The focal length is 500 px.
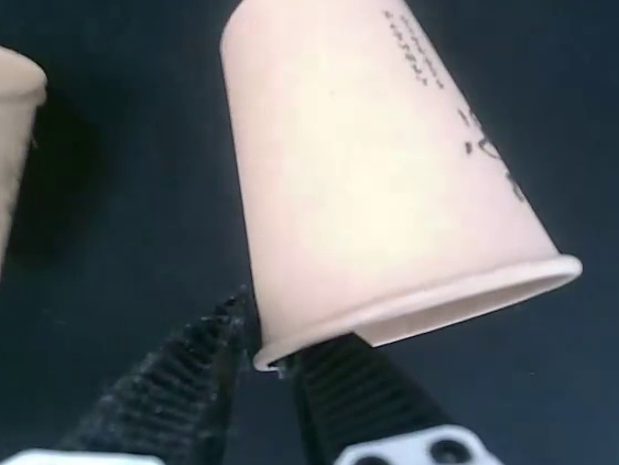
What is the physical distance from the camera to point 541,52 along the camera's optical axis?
0.788ft

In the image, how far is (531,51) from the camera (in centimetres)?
23.9

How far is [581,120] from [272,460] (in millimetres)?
250

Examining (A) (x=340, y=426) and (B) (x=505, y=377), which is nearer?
(A) (x=340, y=426)

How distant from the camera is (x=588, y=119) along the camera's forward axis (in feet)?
0.852

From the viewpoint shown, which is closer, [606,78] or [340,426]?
[340,426]

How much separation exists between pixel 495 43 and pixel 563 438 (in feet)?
0.877

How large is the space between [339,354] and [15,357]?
20.0 centimetres

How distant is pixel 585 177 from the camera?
0.273 meters

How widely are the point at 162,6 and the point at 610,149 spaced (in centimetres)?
23.4

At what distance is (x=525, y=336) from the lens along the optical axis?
30.5cm

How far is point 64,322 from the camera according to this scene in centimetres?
23.5

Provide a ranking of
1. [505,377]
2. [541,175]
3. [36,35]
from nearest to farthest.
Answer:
[36,35], [541,175], [505,377]

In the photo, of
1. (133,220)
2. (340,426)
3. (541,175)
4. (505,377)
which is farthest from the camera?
(505,377)

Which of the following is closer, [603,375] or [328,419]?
[328,419]

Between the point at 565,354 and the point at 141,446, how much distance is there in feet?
0.995

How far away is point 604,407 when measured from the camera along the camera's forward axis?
13.57 inches

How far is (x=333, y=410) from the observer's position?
89mm

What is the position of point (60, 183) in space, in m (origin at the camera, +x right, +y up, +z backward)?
(-0.107, 0.021, -0.212)

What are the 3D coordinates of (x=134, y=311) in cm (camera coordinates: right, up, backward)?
(-8.5, -3.8, -24.2)

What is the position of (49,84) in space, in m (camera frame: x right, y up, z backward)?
(-0.105, 0.060, -0.198)

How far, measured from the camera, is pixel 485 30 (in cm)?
23.0
